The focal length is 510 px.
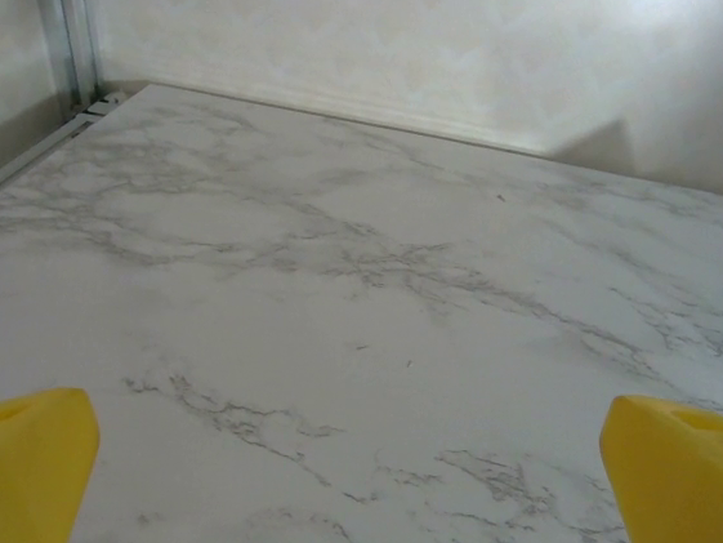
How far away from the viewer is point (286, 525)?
0.604 feet

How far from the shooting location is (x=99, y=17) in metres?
0.448

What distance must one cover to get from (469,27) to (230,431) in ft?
1.221

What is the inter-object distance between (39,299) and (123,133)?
7.58 inches

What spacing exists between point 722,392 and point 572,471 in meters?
0.115

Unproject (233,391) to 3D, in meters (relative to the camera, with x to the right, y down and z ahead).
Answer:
(-0.057, 0.054, 0.225)

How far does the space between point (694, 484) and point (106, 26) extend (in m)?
0.540

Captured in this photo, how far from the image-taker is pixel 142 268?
10.85 inches

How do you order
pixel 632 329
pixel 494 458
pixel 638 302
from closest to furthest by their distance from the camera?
pixel 494 458
pixel 632 329
pixel 638 302

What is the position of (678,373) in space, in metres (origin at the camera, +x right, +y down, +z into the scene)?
(0.173, 0.056, 0.280)

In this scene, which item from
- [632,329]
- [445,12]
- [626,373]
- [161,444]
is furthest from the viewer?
[445,12]

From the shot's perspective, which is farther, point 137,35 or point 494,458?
point 137,35

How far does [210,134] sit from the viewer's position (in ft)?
1.351

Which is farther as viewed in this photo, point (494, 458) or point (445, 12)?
point (445, 12)

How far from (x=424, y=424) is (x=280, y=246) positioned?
5.58 inches

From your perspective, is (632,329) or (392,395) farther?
(632,329)

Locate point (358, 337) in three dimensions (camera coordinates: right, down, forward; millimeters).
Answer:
(-2, 34, 262)

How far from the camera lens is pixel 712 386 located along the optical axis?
27.7 cm

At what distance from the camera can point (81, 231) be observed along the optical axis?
0.292 m

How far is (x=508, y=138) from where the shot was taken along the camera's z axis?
476mm

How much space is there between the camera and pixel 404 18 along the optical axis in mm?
421

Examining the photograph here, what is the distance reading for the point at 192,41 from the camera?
45.2 centimetres
